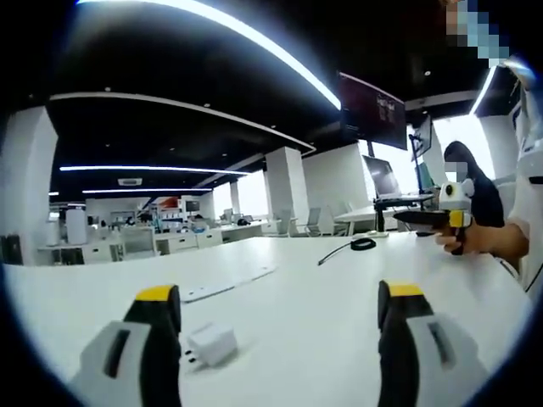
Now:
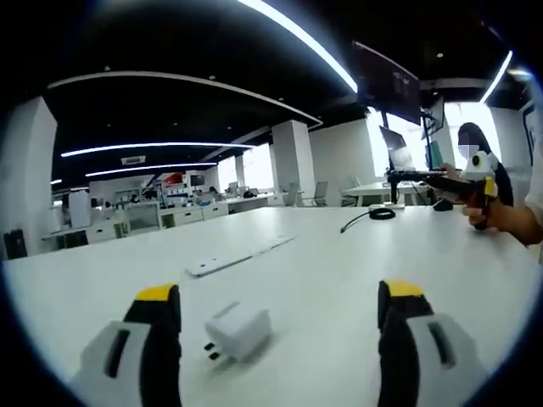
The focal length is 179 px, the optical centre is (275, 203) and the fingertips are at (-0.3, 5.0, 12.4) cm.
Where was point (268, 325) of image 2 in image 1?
[235, 341]
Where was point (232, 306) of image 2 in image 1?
[208, 326]
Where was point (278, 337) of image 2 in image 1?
[244, 350]
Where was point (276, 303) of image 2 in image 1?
[247, 326]
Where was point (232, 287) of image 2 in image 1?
[214, 312]
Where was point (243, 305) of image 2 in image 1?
[216, 326]
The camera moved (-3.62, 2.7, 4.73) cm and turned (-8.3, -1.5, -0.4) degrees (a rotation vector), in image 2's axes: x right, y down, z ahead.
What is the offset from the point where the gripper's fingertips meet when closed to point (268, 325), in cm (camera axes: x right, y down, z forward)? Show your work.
Same point in image 1: (235, 341)
Lens distortion: too large to triangulate
Estimated depth ≈ 13.0 cm
Right of the camera ≈ -0.6 cm
Down from the camera ≈ 10.7 cm
Offset = (right, down, depth) − fingertips = (-0.6, 10.7, 13.0) − (-0.3, 5.0, 12.4) = (-0.3, 5.7, 0.6) cm
Is that point where the fingertips would close? no
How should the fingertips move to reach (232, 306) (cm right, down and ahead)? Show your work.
Same point in image 1: (208, 326)
Lens distortion: too large to triangulate
Estimated depth ≈ 13.4 cm
Right of the camera ≈ -3.7 cm
Down from the camera ≈ 9.0 cm
Offset = (right, down, depth) − fingertips = (-3.7, 9.0, 13.4) − (-0.3, 5.0, 12.4) = (-3.4, 4.0, 1.0) cm
Is that point where the fingertips would close? no
